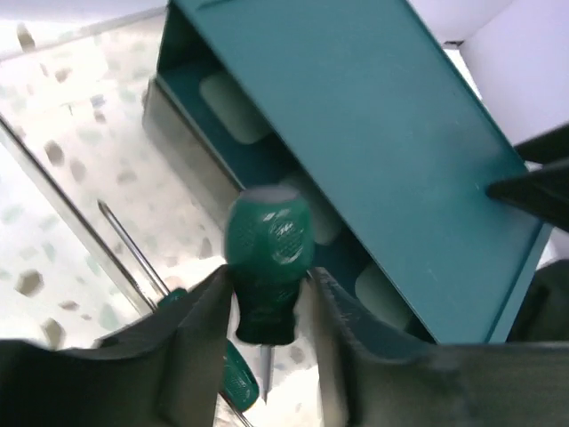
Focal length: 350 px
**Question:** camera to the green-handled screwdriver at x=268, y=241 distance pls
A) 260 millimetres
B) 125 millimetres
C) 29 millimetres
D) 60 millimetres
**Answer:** B)

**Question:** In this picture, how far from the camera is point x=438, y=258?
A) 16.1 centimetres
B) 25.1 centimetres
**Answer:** B)

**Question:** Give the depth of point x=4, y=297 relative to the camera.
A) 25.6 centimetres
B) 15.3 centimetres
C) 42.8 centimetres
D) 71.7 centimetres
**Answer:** A)

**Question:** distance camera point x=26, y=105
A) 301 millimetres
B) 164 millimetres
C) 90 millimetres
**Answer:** A)

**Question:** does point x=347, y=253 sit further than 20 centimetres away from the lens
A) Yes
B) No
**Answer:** A)

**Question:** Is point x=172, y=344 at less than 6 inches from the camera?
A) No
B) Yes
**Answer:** B)

